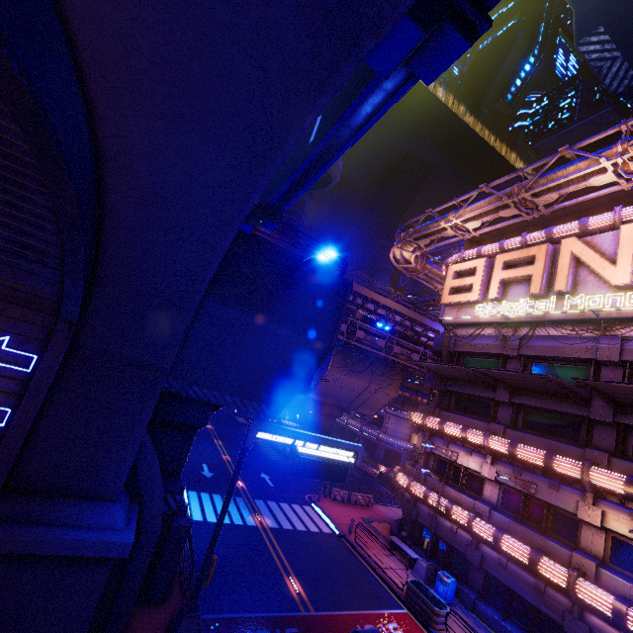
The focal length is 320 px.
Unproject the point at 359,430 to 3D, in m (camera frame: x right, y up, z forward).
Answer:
(7.74, -20.56, 56.97)

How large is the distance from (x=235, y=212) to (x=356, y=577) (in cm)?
2054

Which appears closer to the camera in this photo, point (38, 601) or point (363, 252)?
point (38, 601)

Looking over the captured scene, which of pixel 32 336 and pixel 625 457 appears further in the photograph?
pixel 625 457

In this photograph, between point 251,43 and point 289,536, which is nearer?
point 251,43

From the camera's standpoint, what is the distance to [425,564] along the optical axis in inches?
750

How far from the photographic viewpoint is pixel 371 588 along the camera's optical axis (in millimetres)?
16953

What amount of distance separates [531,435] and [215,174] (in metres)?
20.9

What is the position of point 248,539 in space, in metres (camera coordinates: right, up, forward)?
(-3.85, -12.68, 18.00)

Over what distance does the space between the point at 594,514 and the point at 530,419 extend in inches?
208

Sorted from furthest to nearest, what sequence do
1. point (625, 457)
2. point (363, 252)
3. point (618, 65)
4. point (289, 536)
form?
point (363, 252), point (289, 536), point (625, 457), point (618, 65)

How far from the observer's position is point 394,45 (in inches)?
103

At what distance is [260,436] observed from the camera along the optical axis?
39.3 feet

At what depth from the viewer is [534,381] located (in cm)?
1639

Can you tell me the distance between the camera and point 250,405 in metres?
13.4

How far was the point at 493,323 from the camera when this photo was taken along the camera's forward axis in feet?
71.5

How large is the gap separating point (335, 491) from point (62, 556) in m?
24.0

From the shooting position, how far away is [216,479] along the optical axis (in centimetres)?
2505

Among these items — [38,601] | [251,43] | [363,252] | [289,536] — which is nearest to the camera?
[251,43]

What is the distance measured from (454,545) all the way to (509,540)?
423 centimetres

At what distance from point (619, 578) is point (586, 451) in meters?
4.90

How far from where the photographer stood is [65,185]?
489 centimetres

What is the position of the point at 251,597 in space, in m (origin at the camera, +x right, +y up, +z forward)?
(-2.79, -12.10, 13.61)
